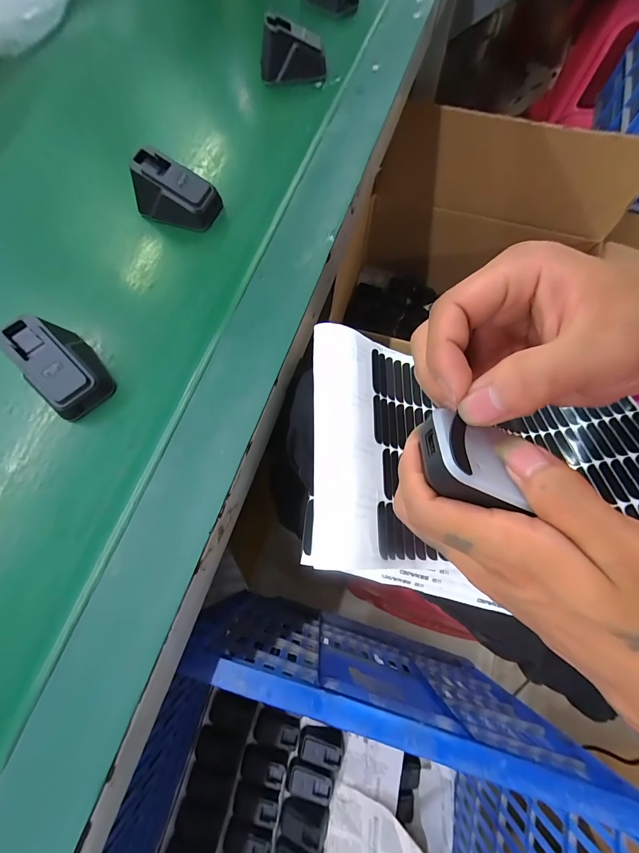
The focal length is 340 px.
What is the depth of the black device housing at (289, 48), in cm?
36.4
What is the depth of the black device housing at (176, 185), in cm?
29.3
